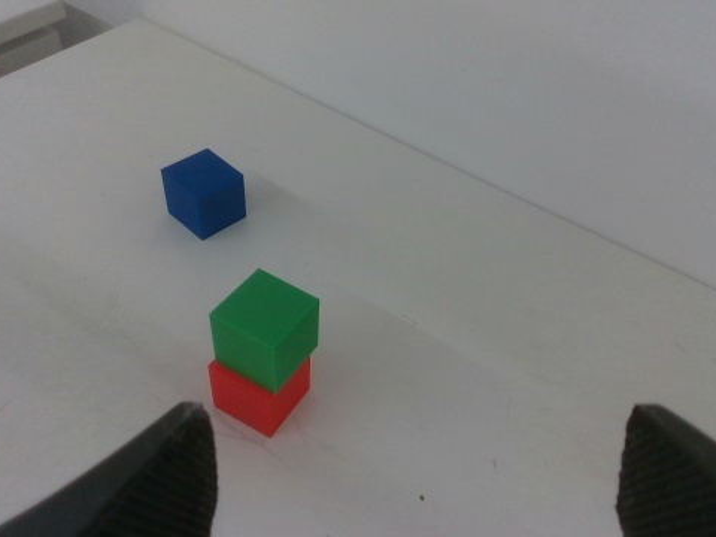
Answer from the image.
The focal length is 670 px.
Would the gripper have to move left or right to meet the green cube? Tell me briefly.
=> From what I can see, left.
The green cube — how far ahead of the fingertips along the approach axis? Tell me briefly.
=> Looks like 29.0 cm.
